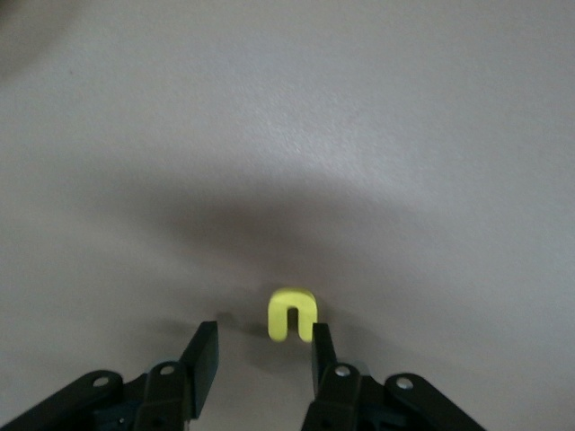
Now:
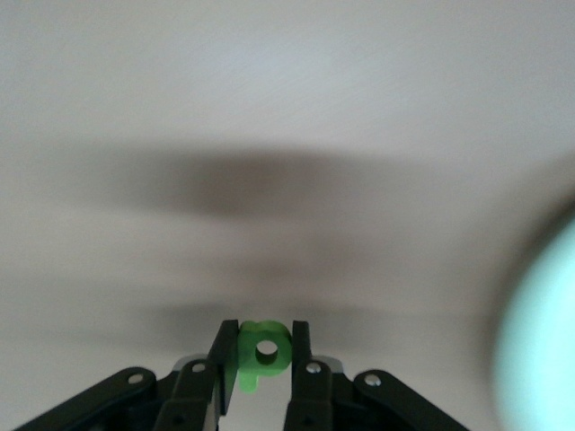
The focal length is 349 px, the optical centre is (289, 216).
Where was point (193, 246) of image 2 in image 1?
[260, 417]
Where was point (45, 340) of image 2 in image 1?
out of view
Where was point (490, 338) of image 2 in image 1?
out of view
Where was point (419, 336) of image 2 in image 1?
out of view
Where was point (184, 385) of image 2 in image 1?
on the gripper
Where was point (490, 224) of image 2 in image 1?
out of view
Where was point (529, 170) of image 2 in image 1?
out of view
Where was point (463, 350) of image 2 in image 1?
out of view
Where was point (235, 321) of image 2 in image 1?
on the gripper
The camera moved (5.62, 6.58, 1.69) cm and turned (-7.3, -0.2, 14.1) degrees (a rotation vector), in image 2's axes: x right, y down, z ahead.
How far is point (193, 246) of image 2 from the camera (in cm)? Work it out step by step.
Match in image 1: (260, 417)
Lens distortion: small
Corrected for the turn = (260, 417) rotated by (7.3, 0.2, -14.1) degrees = (304, 363)
Parallax in y = 363 - 246 = 117 px
Pixels from centre = 363 - 216 = 147 px
Depth = (focal length * move down - pixels from centre * move ahead) / parallax = (349 * 6.58 - 147 * 1.69) / 117 = (2296.42 - 248.43) / 117 = 2047.99 / 117 = 17.5 cm
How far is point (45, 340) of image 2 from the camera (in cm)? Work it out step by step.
Match in image 1: out of view, so can't triangulate
Depth by eye: about 18.2 cm
